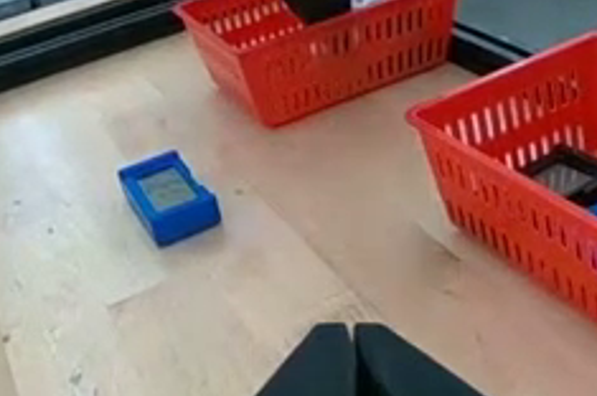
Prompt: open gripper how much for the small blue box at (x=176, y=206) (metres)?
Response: 0.035 m

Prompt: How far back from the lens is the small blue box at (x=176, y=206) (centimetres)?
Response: 40.0 cm

